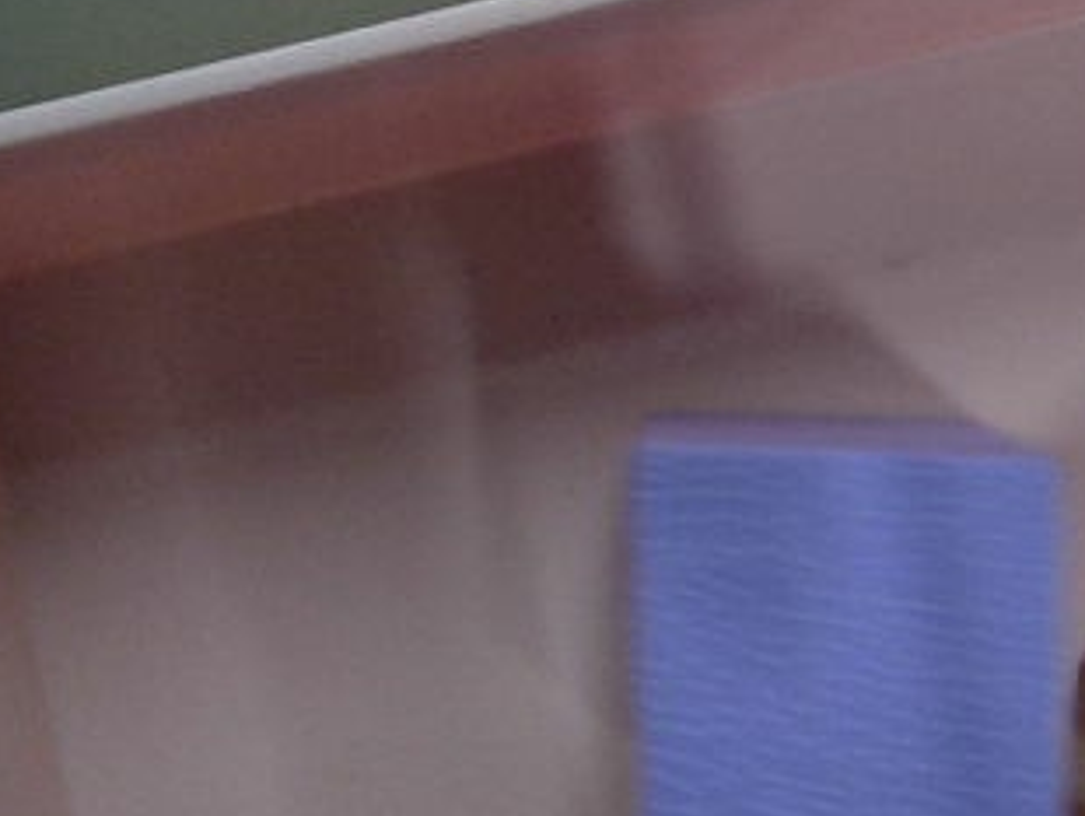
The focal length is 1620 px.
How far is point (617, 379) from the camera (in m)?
0.296
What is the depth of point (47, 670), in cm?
30.0
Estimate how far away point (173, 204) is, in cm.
27.4
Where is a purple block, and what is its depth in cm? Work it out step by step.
Position in the image: (845, 579)
Edges: (638, 654), (1058, 654)
Apparent size = 1058 - 638 = 420 px
True size ≈ 6.0 cm
Depth = focal length * true size / apparent size = 1620 * 6.0 / 420 = 23.1 cm
